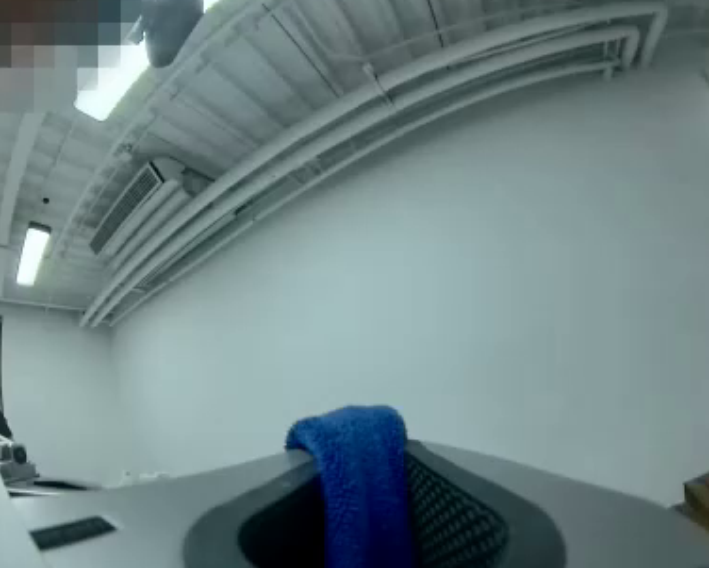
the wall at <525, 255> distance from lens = 1.3 meters
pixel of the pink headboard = not in frame
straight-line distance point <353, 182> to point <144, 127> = 1.4 meters
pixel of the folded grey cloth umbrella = not visible
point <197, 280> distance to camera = 2.5 meters
